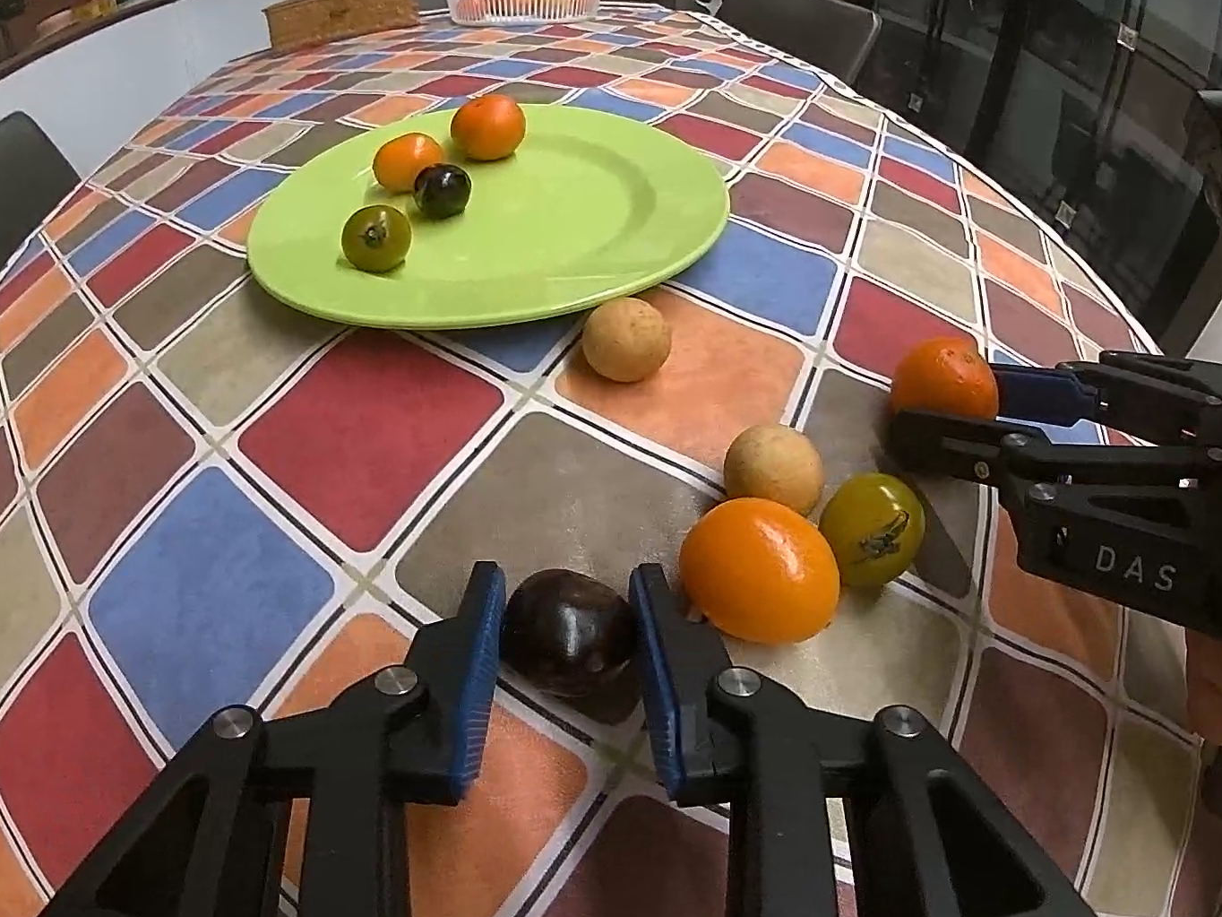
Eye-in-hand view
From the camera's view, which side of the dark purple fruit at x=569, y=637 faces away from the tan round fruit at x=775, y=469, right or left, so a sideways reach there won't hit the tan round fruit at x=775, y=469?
left
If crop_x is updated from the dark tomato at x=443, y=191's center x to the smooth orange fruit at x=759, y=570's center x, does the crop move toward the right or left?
right
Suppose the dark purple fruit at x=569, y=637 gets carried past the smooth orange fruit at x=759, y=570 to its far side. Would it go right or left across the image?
right
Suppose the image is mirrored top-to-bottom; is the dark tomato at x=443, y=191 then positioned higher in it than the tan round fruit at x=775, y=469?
no
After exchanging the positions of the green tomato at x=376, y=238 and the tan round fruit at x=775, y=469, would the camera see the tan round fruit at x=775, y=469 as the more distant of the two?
yes
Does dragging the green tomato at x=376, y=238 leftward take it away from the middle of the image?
yes
